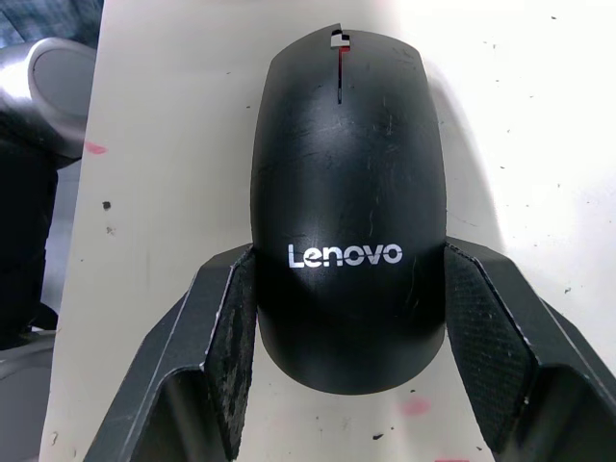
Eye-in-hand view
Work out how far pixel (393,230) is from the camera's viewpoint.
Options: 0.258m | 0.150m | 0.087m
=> 0.087m
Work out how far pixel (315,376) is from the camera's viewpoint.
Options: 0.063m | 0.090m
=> 0.090m
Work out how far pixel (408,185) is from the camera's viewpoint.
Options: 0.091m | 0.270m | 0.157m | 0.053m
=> 0.091m
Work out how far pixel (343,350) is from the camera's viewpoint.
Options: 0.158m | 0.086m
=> 0.086m
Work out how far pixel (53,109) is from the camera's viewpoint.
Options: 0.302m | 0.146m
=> 0.302m
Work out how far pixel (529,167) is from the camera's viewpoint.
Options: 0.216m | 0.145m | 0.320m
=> 0.145m
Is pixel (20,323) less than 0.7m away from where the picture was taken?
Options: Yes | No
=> Yes
